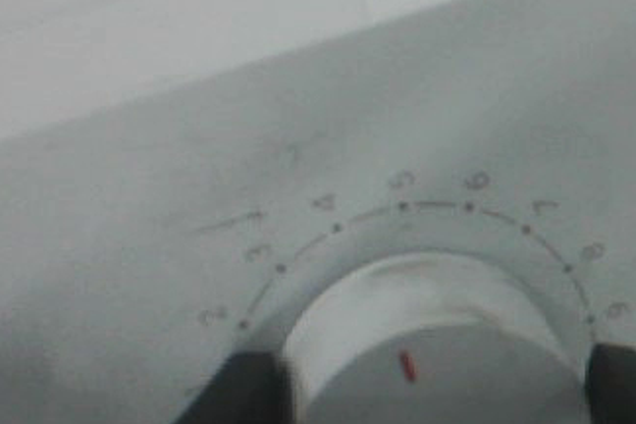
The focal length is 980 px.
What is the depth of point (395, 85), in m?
0.114
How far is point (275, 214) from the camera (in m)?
0.116
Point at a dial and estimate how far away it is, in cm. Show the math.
Pixel: (432, 423)
Endpoints: (292, 421), (586, 416)
Size in pixels = √((586 - 292)² + (421 - 416)²) = 294 px
Physical size ≈ 3.3 cm
Distance = focal length · physical size / size in pixels = 980 · 3.3 / 294 = 11.0 cm
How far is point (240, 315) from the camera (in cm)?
11.9
